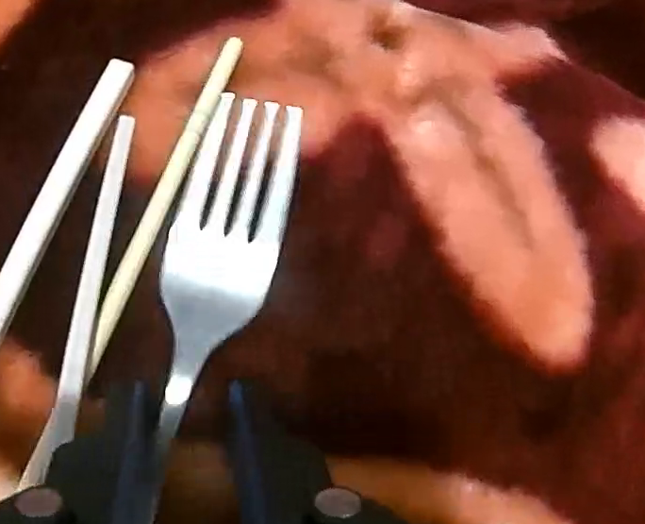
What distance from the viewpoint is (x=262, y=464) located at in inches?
3.63

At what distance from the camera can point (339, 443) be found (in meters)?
0.123

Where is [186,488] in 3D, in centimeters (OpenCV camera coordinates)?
(-2.7, 4.8, 11.4)

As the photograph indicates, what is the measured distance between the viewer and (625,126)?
0.531 ft

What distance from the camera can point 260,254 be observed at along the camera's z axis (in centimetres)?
12.9

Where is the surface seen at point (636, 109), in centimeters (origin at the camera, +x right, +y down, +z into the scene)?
(10.5, -4.7, 16.5)

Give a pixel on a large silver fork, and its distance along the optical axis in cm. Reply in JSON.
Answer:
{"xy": [228, 196], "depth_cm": 13.2}

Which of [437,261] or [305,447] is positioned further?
[437,261]

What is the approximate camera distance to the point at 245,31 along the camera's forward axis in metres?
0.151

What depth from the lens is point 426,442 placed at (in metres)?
0.126

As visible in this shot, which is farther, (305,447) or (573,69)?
(573,69)

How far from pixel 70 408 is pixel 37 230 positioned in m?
0.041

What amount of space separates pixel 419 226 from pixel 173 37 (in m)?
0.083

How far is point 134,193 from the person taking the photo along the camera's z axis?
131 millimetres

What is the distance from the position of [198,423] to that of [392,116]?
0.298ft

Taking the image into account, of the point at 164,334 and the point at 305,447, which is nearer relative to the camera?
the point at 305,447

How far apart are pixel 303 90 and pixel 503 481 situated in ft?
0.360

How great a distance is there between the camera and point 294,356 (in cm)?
12.7
